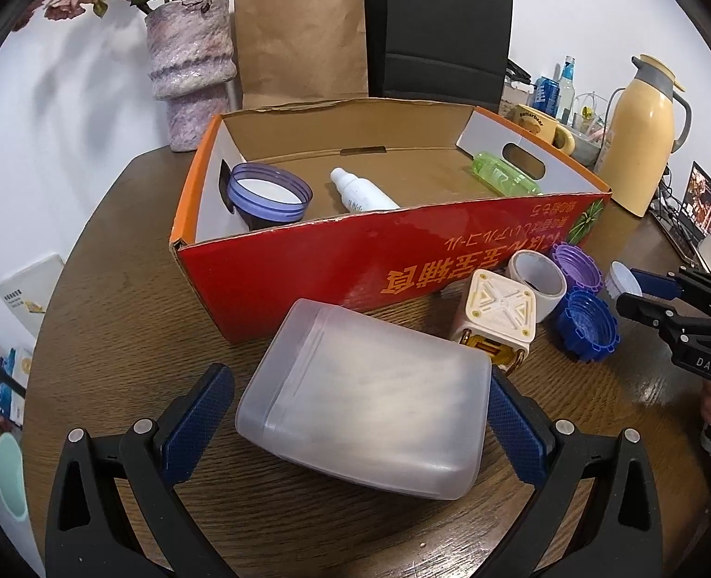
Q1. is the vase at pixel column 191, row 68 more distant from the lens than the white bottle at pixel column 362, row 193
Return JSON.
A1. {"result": true}

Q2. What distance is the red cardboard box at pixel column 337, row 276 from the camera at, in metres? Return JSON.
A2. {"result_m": 0.125}

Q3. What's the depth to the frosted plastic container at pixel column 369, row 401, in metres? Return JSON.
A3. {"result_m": 0.090}

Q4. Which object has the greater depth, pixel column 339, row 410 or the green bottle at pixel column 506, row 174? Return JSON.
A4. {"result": "green bottle at pixel column 506, row 174"}

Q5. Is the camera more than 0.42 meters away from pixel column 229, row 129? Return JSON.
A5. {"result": false}

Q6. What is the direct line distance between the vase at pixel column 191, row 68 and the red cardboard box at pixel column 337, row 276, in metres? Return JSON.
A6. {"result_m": 0.356}

